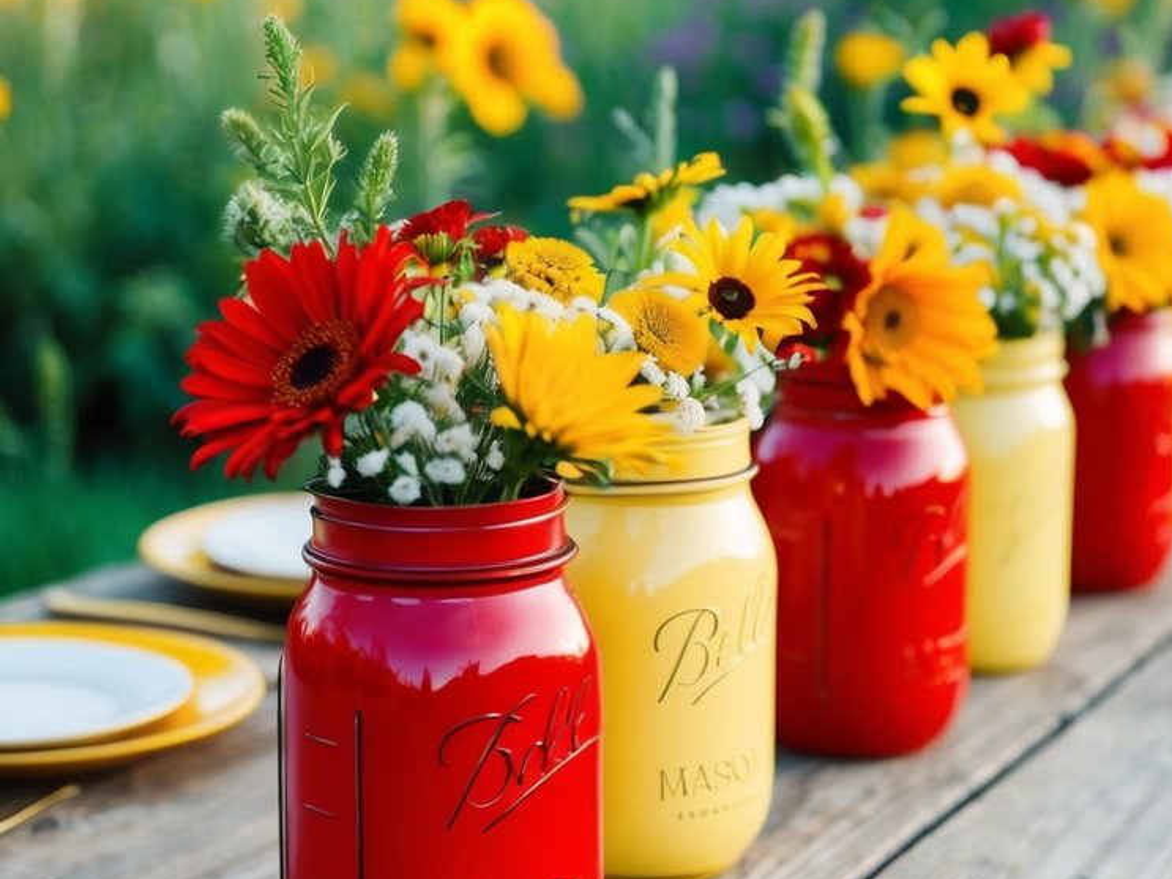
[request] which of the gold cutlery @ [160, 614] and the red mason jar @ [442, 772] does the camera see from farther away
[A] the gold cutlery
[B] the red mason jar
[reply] A
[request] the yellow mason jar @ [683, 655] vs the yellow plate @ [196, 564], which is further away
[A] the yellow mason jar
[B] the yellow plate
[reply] B
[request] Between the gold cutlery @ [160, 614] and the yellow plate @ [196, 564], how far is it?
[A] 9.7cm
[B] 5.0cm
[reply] B
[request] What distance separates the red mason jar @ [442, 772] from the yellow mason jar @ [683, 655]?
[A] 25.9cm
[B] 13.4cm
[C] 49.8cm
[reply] B
